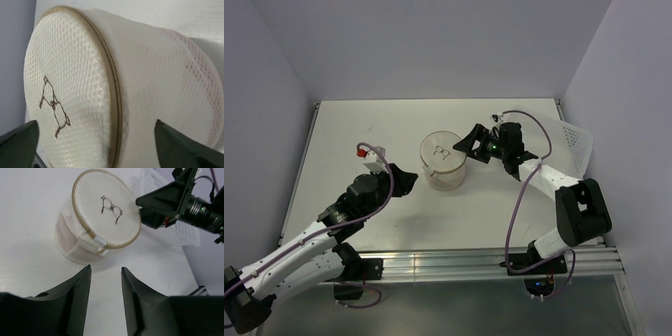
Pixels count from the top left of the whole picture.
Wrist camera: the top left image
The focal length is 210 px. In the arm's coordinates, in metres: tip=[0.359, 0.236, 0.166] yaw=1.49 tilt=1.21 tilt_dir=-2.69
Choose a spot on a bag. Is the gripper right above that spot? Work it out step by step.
Bag: at (142, 100)
Spot straight below the gripper: (95, 126)
Offset right in the image ~ 0.023 m
Offset up in the image ~ 0.017 m
Image right, in the arm's axes = (cos(yaw), sin(yaw)) = (cos(1.49), sin(1.49)) = (0.081, 0.997)
Image up, in the arm's axes = (-sin(yaw), cos(yaw)) = (-0.997, 0.081)
Move = offset right * image right + offset up * image up = 0.023 * (0.081, 0.997) + 0.017 * (-0.997, 0.081) = (-0.015, 0.024) m
New position = tip + move = (0.359, 0.236) + (-0.015, 0.024) = (0.344, 0.260) m
Distance to move = sqrt((-0.015)**2 + 0.024**2) = 0.028 m
Lined up (within 0.02 m)? 0.028 >= 0.02, so no
